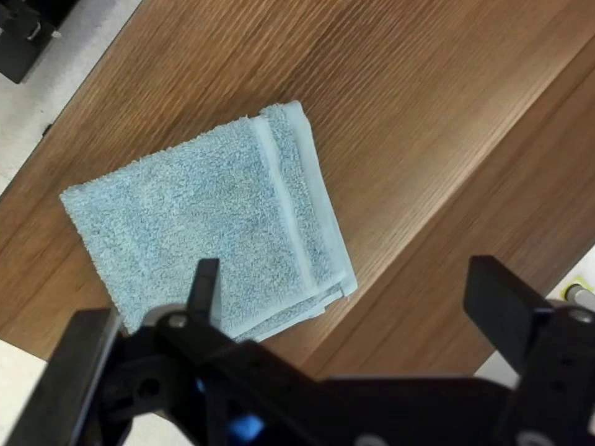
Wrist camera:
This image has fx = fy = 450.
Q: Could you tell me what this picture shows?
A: A folded light blue towel lies on a brown wood-grain surface, with black gripper parts showing along the bottom of the view.
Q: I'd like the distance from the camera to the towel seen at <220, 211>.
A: 12.7 inches
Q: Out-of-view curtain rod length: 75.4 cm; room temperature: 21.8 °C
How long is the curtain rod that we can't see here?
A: The curtain rod is 75.4 cm long.
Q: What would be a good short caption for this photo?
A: Folded cloth on a wooden surface
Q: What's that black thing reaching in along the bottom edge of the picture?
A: A robot gripper
